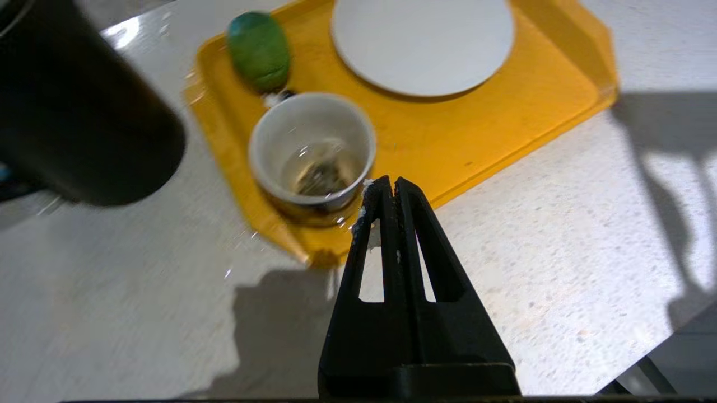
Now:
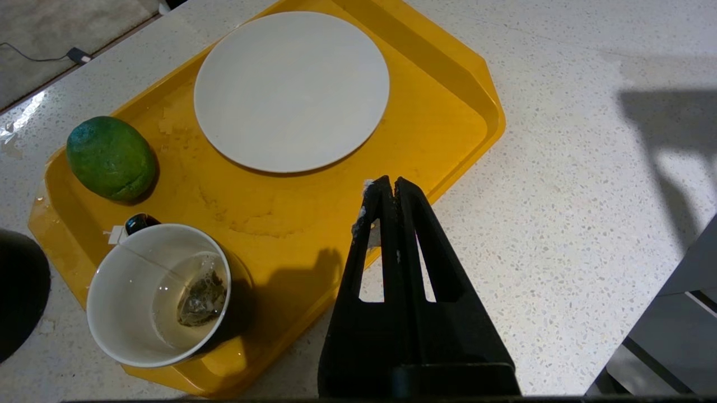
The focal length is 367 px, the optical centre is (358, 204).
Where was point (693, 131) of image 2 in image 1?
out of view
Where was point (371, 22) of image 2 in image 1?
out of view
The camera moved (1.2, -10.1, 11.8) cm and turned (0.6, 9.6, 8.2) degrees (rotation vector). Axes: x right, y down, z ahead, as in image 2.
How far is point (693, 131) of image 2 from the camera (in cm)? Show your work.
In image 1: out of view, so can't triangulate
Depth by eye ≈ 38.7 cm
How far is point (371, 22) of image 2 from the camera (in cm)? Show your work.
In image 1: out of view, so can't triangulate
Depth by eye ≈ 43.4 cm
